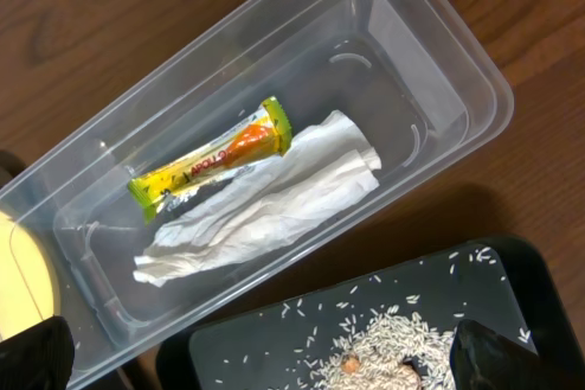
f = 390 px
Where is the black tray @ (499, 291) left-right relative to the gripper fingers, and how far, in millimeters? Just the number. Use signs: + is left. -170
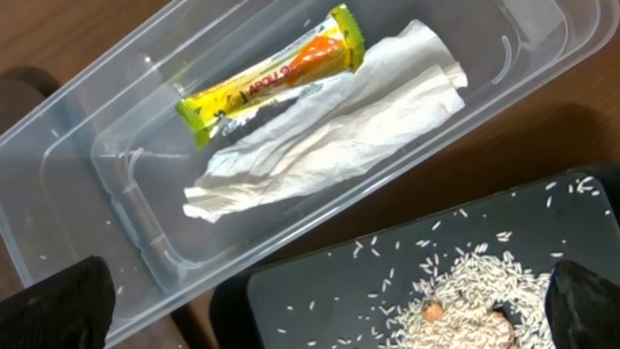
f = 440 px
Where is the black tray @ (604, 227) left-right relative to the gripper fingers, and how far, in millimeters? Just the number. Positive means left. -171
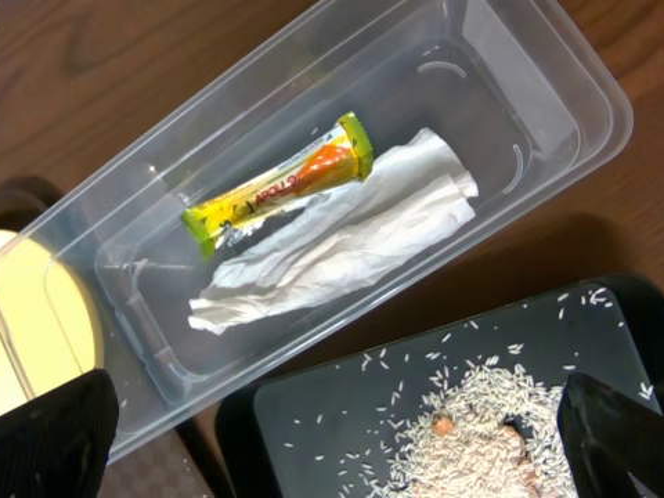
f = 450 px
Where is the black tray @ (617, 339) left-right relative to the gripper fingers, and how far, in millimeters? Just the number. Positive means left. -171
